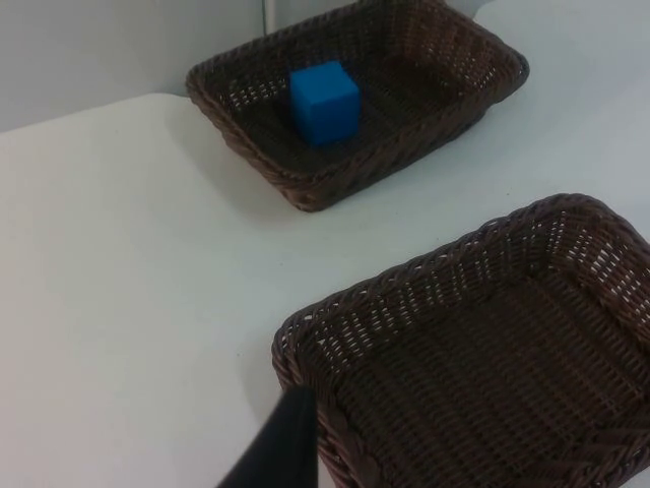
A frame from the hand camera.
Along the camera's viewing axis, point <311, 400> is 11.1 cm out.
Seen from the camera, point <586, 372> lies at a depth of 46.6 cm.
In this image, the depth of point <404, 46> is roughly 68.5 cm.
The range from the camera to point <2, 106> is 60.2 cm.
The range from the camera to point <239, 221> is 56.2 cm.
Relative to the camera, point <168, 22> sits at a depth of 61.6 cm.
Seen from the camera, point <545, 121> lies at a depth of 65.9 cm.
As the crow flies, point <404, 46> to point <2, 106> is 41.3 cm.
